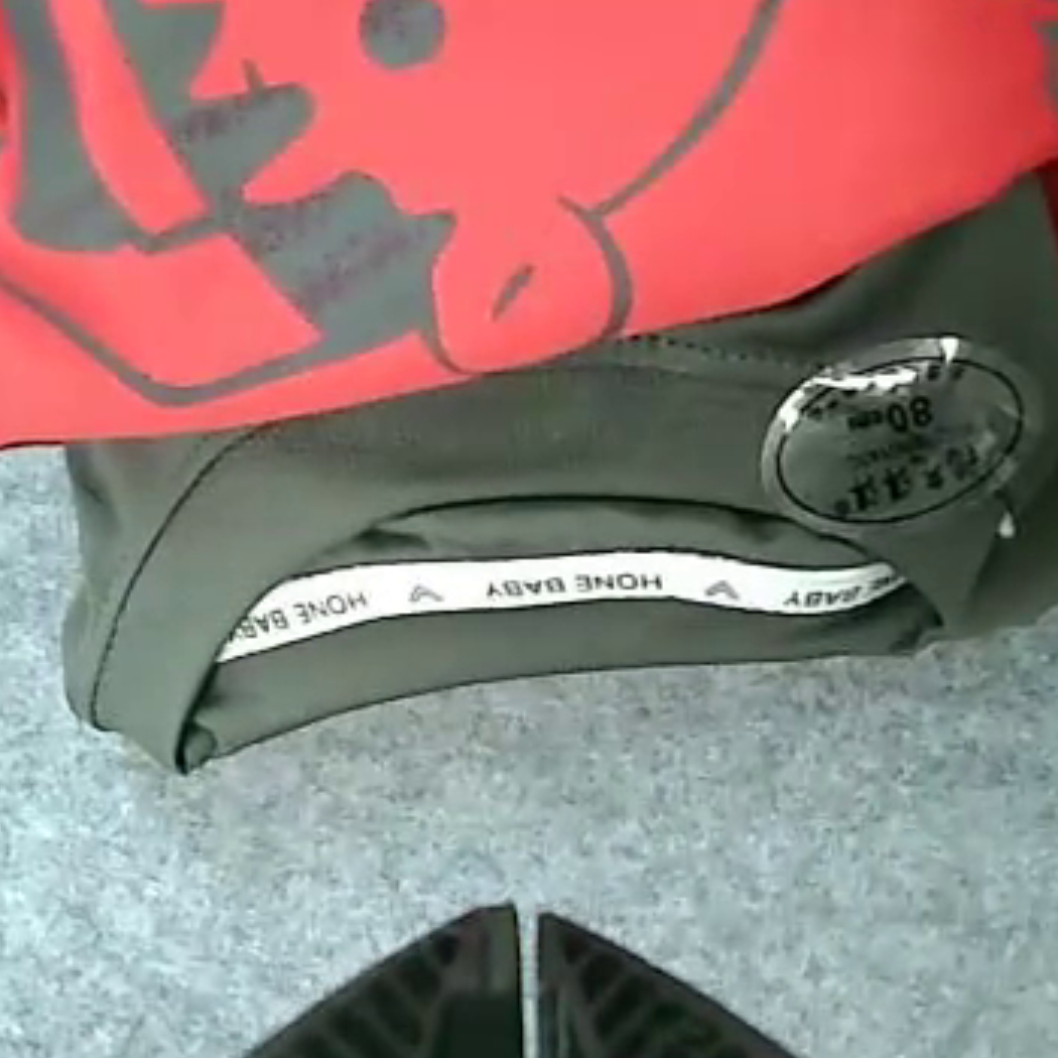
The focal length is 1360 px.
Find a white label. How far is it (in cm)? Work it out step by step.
Pixel: (309, 606)
Edges: (246, 616), (888, 567)
Apparent span = sqrt((888 - 246)^2 + (616 - 567)^2) = 644 px
Real span ≈ 9.6 cm
Depth = focal length * real span / apparent span = 1360 * 9.6 / 644 = 20.3 cm
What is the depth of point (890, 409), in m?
0.183
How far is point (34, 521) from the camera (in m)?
0.241
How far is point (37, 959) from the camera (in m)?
0.259
